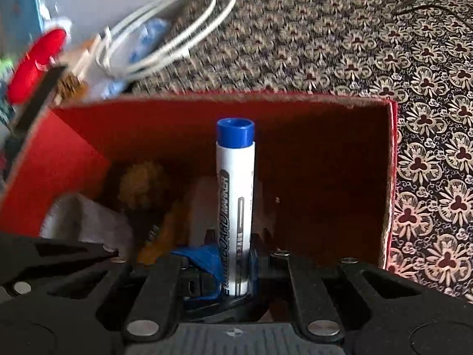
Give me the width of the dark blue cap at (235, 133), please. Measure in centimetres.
Just about 1.1cm.
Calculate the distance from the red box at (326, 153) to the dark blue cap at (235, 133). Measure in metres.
Looks like 0.115m.
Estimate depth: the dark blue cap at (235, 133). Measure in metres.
It's roughly 0.089m from the lens.
